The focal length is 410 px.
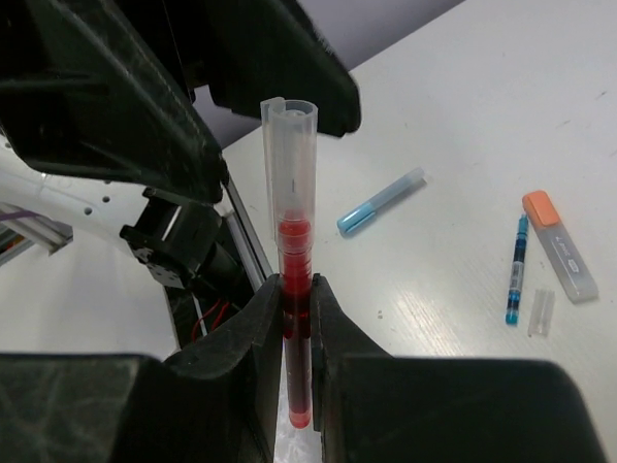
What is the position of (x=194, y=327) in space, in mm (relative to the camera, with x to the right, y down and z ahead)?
(-136, 114, 483)

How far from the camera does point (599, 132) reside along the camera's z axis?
1.405 ft

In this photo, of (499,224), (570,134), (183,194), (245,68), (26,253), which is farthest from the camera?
(26,253)

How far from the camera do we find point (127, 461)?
0.04 m

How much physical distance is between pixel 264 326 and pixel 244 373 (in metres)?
0.03

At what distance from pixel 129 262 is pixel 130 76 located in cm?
56.6

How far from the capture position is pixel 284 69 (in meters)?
0.12

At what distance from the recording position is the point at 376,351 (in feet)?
0.27

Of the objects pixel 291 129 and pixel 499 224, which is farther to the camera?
pixel 499 224

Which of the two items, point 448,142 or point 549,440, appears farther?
point 448,142

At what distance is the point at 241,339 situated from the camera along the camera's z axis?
0.285 ft

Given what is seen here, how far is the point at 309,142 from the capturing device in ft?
0.31

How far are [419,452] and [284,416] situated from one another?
38.9 cm

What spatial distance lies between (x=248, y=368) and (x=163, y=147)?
0.159 ft

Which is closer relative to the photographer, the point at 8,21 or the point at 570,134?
the point at 8,21

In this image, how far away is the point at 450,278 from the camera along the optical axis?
0.40 meters

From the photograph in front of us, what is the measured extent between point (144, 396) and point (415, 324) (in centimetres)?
37.9

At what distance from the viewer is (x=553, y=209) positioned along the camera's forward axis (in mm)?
385

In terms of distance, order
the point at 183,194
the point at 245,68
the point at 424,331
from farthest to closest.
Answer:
the point at 424,331, the point at 245,68, the point at 183,194

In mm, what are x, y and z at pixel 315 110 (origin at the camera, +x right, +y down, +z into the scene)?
(2, -28, 94)

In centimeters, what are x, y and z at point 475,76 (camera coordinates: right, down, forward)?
(22.6, -21.0, 54.3)

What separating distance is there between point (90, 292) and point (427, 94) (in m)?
0.56

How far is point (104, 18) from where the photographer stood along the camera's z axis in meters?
0.09
